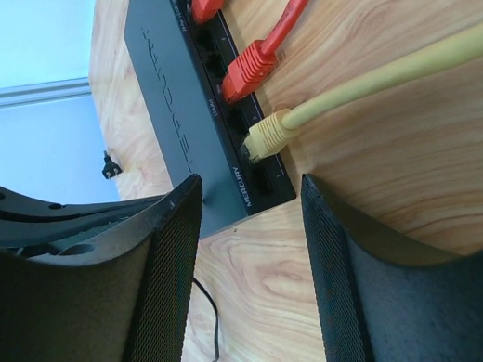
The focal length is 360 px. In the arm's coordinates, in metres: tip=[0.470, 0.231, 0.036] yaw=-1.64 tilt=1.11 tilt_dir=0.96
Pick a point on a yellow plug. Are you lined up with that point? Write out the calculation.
Yellow plug: pixel (268, 135)
Spot straight below the gripper: (258, 185)
Error right in the picture ≈ 0.006 m
Error up in the picture ≈ 0.024 m
Picture right, in the arm's axes = (cos(yaw), sin(yaw)) = (cos(-1.64), sin(-1.64)) = (-0.069, -0.998)
Picture up, in the arm's axes = (-sin(yaw), cos(yaw)) = (0.998, -0.069)
Move = error right × picture right + error up × picture up = 0.006 × (-0.069, -0.998) + 0.024 × (0.998, -0.069) = (0.024, -0.008) m
Goal = tip + move = (0.470, 0.231) + (0.024, -0.008) = (0.494, 0.223) m
Length of the move = √(0.024² + (-0.008)²) = 0.025 m
Lined up (within 0.02 m)? 0.025 ≥ 0.02, so no
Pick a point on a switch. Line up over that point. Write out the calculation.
Switch: pixel (171, 65)
Spot straight below the gripper: (258, 185)
Error right in the picture ≈ -0.074 m
Error up in the picture ≈ 0.039 m
Picture right, in the arm's axes = (cos(yaw), sin(yaw)) = (cos(-1.64), sin(-1.64)) = (-0.069, -0.998)
Picture up, in the arm's axes = (-sin(yaw), cos(yaw)) = (0.998, -0.069)
Move = error right × picture right + error up × picture up = -0.074 × (-0.069, -0.998) + 0.039 × (0.998, -0.069) = (0.044, 0.071) m
Goal = tip + move = (0.470, 0.231) + (0.044, 0.071) = (0.514, 0.302) m
Length of the move = √(0.044² + 0.071²) = 0.084 m
Lined up before moving (within 0.02 m)? 0.084 ≥ 0.02, so no
